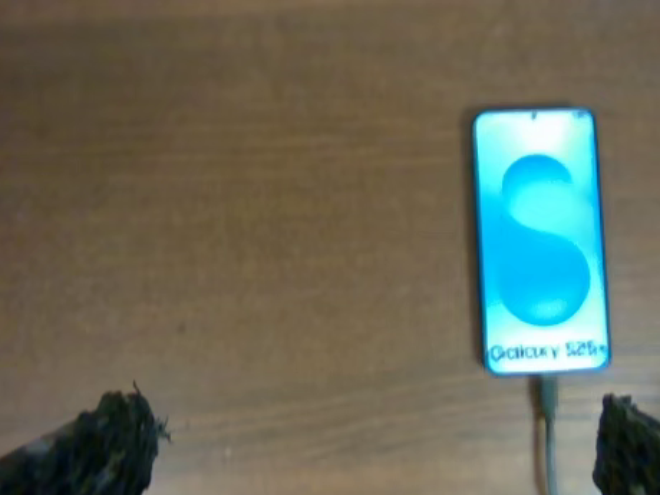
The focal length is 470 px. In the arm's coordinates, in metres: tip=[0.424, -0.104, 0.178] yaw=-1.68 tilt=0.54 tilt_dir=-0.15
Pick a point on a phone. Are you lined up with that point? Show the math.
Phone: at (535, 149)
Spot straight below the gripper: (374, 342)
Error right in the image ≈ 0.095 m
Error up in the image ≈ 0.116 m
Image right, in the arm's axes = (cos(yaw), sin(yaw)) = (cos(-1.68), sin(-1.68)) = (-0.109, -0.994)
Image up, in the arm's axes = (-sin(yaw), cos(yaw)) = (0.994, -0.109)
Move = error right × image right + error up × image up = 0.095 × (-0.109, -0.994) + 0.116 × (0.994, -0.109) = (0.105, -0.107) m
Target = tip + move = (0.424, -0.104) + (0.105, -0.107) = (0.529, -0.211) m
Length of the move = √(0.105² + (-0.107)²) = 0.150 m
Lined up (within 0.02 m)? 0.150 ≥ 0.02, so no
